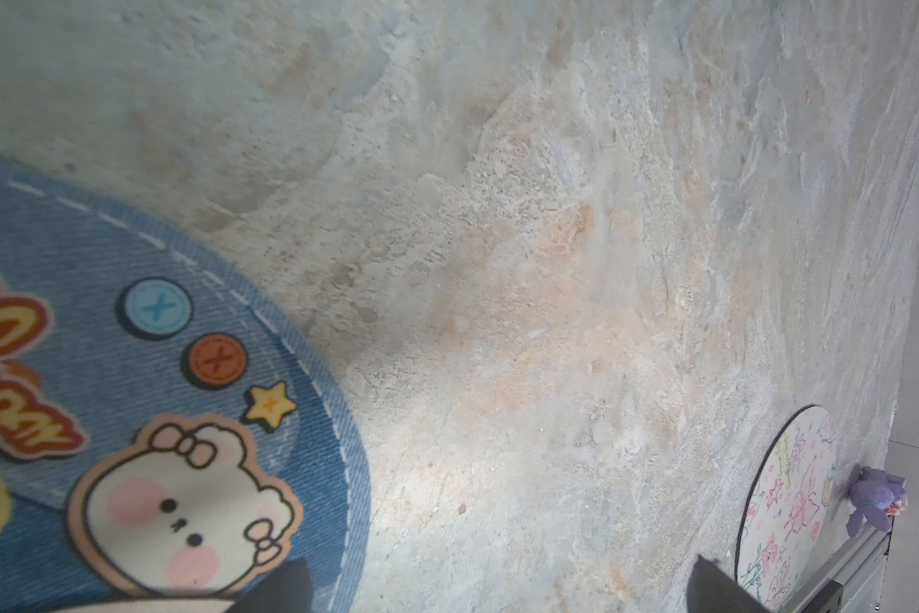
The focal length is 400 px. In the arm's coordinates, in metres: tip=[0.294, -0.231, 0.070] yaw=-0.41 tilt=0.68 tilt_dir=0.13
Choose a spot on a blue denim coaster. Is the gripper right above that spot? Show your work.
Blue denim coaster: pixel (130, 373)
Spot straight below the gripper: (412, 469)
Offset right in the picture: about -0.070 m
Offset up in the picture: about 0.043 m
Picture right, in the arm's axes = (cos(yaw), sin(yaw)) = (cos(-0.41), sin(-0.41)) = (0.917, -0.399)
Picture up, in the arm's axes = (-sin(yaw), cos(yaw)) = (0.399, 0.917)
Move = offset right * picture right + offset up * picture up = -0.070 * (0.917, -0.399) + 0.043 * (0.399, 0.917) = (-0.047, 0.067) m
Goal = tip + move = (0.294, -0.231) + (-0.047, 0.067) = (0.247, -0.164) m
Length of the move = sqrt((-0.047)^2 + 0.067^2) = 0.082 m
Lined up (within 0.02 m)? 0.082 >= 0.02, so no
